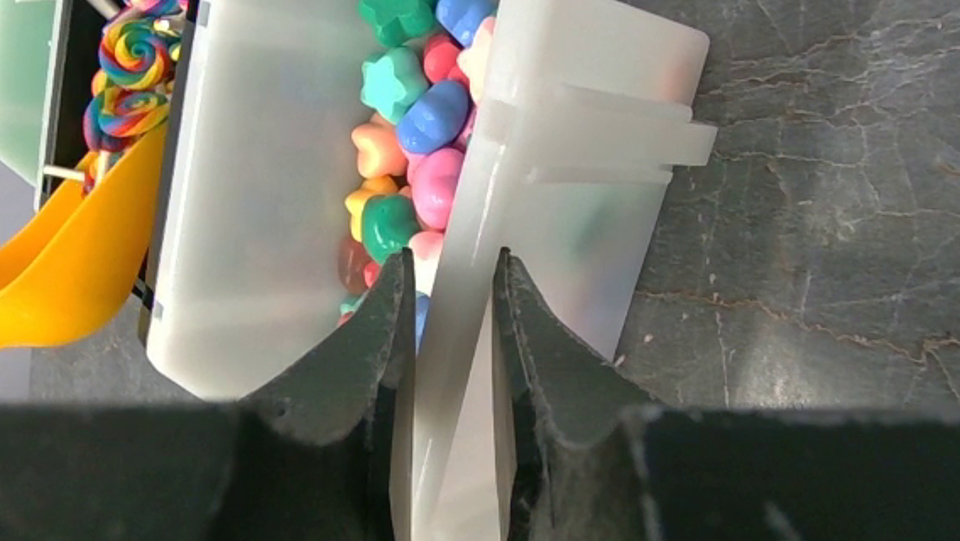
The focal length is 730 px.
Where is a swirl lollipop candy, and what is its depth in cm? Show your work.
Pixel: (134, 54)
Endpoints: (136, 21), (136, 88)
Size in pixels = 88 - 21 = 67 px
Actual size ≈ 2.5 cm
Distance = focal length · actual size / size in pixels = 730 · 2.5 / 67 = 27.2 cm
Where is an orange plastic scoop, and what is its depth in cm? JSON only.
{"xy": [44, 291], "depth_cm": 24.4}
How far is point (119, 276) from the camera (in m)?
0.259
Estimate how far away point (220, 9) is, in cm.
19.2
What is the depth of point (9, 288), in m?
0.242
